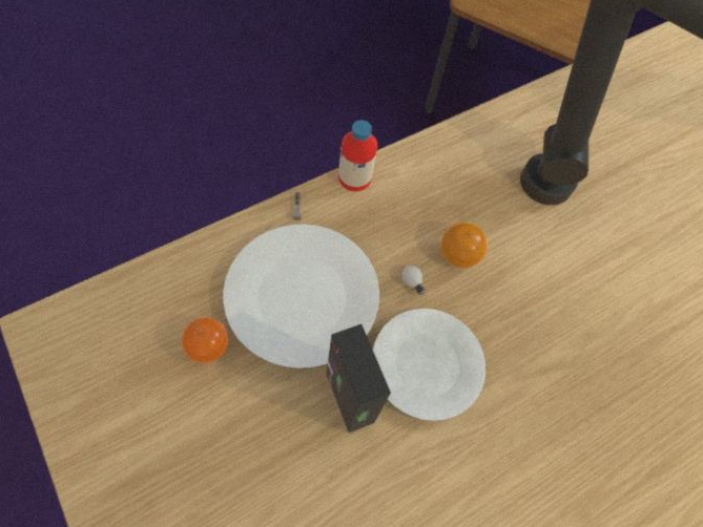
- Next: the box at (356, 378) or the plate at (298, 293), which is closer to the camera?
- The box
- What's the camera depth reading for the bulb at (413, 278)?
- 0.907 metres
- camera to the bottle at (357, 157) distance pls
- 0.920 metres
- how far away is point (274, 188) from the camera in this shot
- 1.877 metres
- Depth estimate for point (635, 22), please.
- 2.361 metres
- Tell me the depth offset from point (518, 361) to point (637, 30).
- 1.449 metres
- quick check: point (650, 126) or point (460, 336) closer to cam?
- Point (460, 336)
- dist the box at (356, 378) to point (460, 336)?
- 0.262 metres
